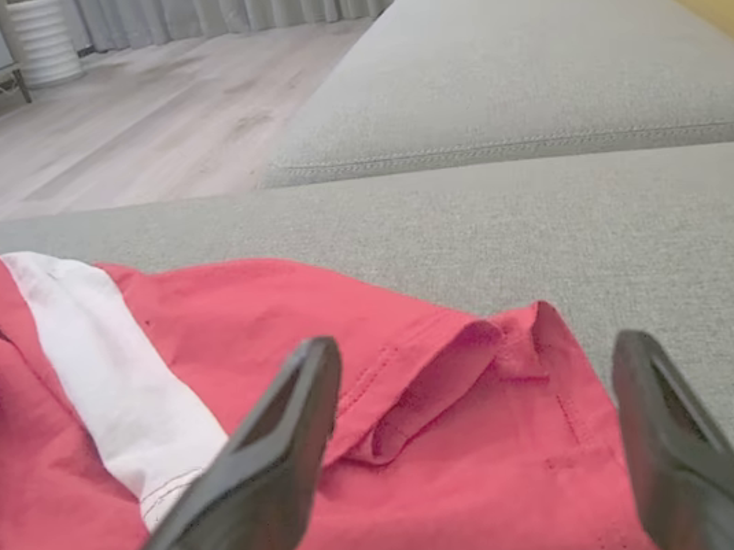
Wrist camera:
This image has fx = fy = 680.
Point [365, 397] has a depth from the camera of 0.22m.
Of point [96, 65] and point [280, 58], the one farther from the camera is point [96, 65].
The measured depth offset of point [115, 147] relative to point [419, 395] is 1.97m.
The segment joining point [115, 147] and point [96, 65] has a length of 1.75m.
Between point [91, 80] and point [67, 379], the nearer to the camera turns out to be point [67, 379].
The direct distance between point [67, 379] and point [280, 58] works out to 2.98m.
